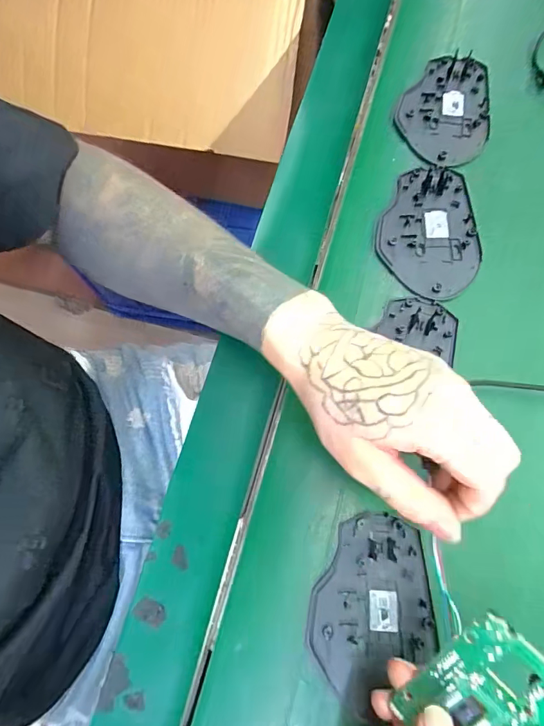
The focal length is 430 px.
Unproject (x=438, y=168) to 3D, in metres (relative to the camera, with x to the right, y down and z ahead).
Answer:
(0.133, -0.155, 0.346)

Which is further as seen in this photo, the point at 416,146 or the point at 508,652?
the point at 416,146

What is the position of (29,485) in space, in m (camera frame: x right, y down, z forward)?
(-0.135, 0.068, 0.242)

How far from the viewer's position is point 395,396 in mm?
208

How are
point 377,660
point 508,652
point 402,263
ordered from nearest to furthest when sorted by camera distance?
point 508,652, point 377,660, point 402,263

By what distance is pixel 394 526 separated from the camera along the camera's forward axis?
0.269 meters

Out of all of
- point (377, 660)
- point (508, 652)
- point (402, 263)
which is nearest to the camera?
point (508, 652)

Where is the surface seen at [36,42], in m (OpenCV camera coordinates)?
(-0.277, -0.376, 0.510)

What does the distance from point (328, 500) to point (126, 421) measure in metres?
0.225

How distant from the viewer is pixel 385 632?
0.833ft

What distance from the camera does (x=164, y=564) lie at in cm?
27.4

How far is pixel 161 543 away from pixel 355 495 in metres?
0.128

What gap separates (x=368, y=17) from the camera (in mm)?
388

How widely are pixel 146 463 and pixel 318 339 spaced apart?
9.67 inches

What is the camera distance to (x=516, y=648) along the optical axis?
18.2 centimetres

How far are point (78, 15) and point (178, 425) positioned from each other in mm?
457

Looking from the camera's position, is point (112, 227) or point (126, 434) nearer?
point (112, 227)

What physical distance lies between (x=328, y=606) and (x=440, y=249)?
0.257m

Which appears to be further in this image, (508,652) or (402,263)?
(402,263)

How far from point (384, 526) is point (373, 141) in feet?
0.997

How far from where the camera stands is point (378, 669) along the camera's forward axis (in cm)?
24.9

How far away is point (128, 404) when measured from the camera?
0.427 m

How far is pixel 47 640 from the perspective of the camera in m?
0.313
